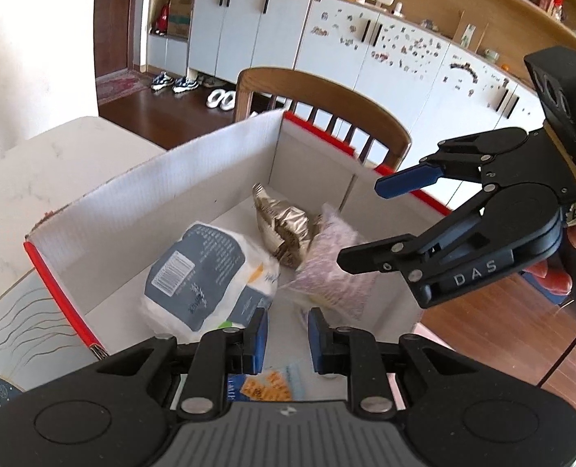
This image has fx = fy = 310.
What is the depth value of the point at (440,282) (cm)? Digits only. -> 12.7
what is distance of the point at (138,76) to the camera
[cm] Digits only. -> 234.3
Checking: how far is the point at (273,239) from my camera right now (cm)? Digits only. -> 27.6
